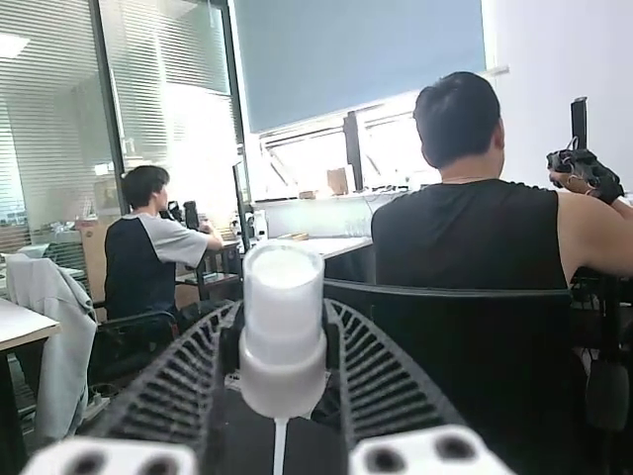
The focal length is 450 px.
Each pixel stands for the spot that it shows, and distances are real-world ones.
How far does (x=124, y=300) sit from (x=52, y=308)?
1.376 feet

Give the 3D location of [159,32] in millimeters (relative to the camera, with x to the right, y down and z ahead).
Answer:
(-985, -1309, 2939)

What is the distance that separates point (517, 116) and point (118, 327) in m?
1.930

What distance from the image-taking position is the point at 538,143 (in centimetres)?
202.5

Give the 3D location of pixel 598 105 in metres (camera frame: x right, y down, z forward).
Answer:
(1.183, -0.523, 1.844)

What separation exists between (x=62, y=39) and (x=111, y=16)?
0.339m

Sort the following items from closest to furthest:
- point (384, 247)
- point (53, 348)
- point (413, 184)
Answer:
1. point (384, 247)
2. point (53, 348)
3. point (413, 184)

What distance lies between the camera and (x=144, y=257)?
6.158 feet

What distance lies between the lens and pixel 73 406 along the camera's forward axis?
58.95 inches

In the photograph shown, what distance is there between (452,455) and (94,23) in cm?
318.8

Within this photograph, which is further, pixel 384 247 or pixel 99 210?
pixel 99 210

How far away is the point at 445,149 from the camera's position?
81.4cm

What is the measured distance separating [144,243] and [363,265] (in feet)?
3.900

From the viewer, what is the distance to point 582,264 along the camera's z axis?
0.707 meters

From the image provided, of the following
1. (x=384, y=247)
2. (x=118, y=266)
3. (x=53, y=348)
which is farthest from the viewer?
(x=118, y=266)

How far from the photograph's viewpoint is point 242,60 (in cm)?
312.4

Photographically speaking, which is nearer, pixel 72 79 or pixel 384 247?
pixel 384 247

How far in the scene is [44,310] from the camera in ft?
4.799

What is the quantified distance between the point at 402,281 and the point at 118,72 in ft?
8.601

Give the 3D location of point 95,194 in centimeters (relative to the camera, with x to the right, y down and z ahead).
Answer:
(-128.2, -22.8, 268.1)

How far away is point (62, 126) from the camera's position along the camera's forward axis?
2.591 m

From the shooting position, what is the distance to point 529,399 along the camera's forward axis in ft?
2.192
